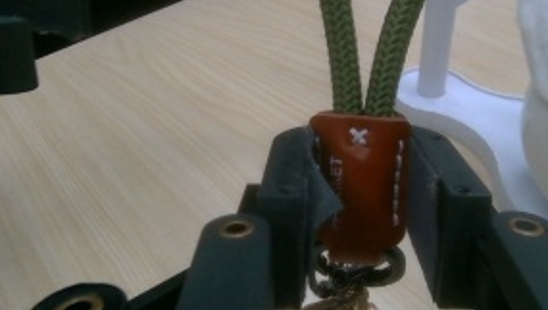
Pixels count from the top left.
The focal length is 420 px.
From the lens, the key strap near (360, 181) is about 91 mm away.
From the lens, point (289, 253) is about 76 mm away.
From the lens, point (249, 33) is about 411 mm away.
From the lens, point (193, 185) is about 278 mm away.
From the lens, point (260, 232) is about 70 mm away.
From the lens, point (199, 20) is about 441 mm away.
